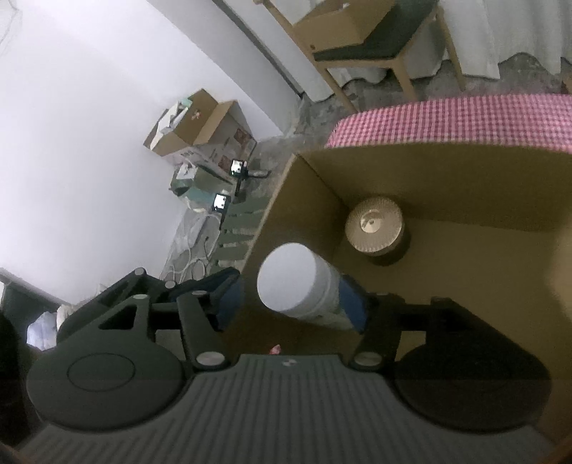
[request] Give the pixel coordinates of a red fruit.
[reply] The camera can't see the red fruit from here.
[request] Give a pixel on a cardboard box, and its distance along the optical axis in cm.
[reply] (464, 178), 18 cm
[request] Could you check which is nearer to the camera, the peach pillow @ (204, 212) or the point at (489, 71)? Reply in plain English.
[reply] I can't answer that: there isn't a peach pillow in the photo.
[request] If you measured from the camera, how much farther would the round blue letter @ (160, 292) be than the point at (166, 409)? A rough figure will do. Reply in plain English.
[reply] I don't see a round blue letter.
